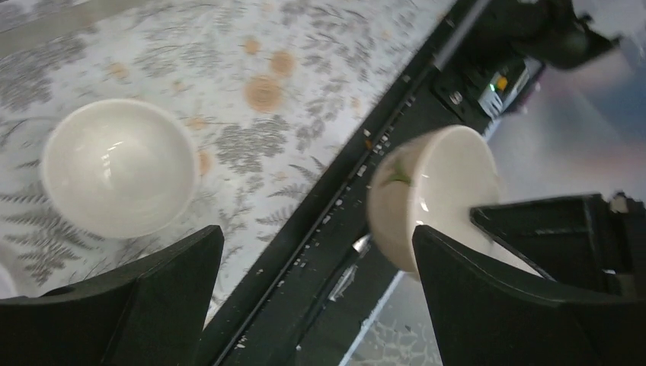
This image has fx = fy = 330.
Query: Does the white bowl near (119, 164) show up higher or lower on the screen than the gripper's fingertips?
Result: higher
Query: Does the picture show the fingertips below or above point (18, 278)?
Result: above
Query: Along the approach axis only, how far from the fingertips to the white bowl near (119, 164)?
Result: 13.9 centimetres
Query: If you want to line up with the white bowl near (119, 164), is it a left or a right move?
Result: left
